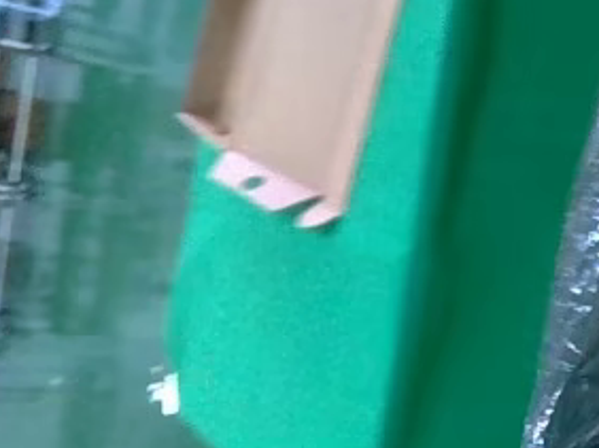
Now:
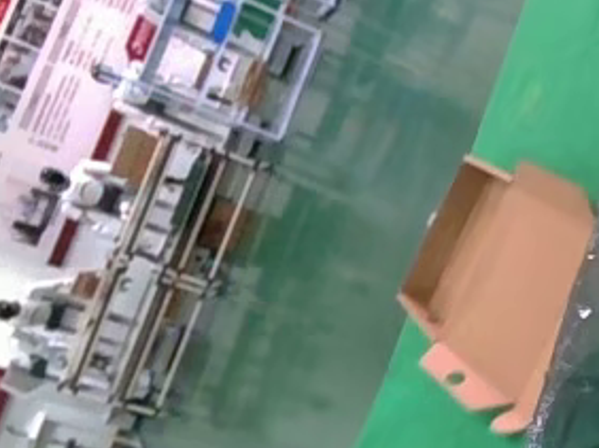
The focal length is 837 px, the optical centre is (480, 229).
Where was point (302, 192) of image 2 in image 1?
[96, 71]
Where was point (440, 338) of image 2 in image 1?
[232, 147]
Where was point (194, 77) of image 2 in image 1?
out of view
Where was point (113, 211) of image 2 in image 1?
out of view
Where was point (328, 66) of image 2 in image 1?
out of view
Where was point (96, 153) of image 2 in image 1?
out of view
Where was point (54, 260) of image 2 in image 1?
out of view
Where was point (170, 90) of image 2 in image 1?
out of view
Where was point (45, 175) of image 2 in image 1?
out of view
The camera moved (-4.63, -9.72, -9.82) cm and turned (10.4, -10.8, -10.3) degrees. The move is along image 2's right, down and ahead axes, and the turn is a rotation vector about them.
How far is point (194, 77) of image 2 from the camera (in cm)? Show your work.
In image 1: out of view, so can't triangulate
Depth by eye ≈ 712.3 cm
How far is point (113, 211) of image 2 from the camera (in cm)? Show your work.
In image 1: out of view, so can't triangulate
Depth by eye ≈ 702.6 cm
